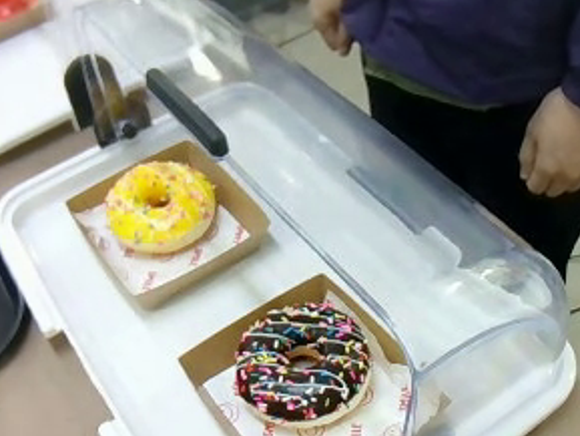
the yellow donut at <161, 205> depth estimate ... 612 mm.
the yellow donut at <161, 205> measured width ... 93 mm.
